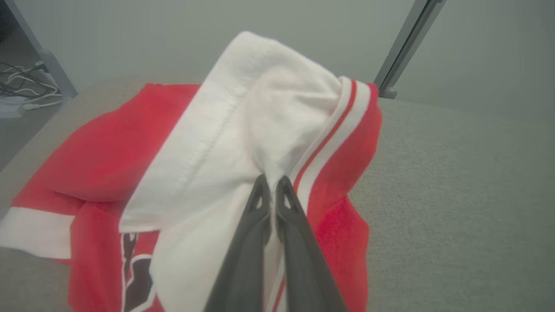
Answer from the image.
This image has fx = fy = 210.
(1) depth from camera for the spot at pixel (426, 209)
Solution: 8.1 in, roughly.
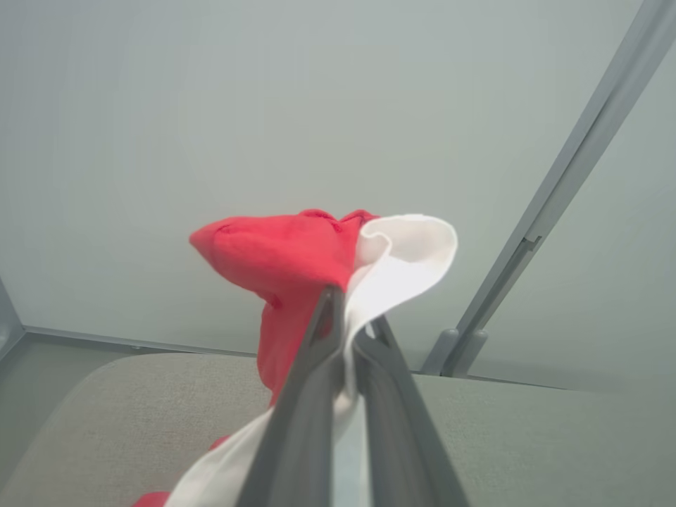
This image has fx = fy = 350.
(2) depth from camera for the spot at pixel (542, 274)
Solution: 26.7 in, roughly.
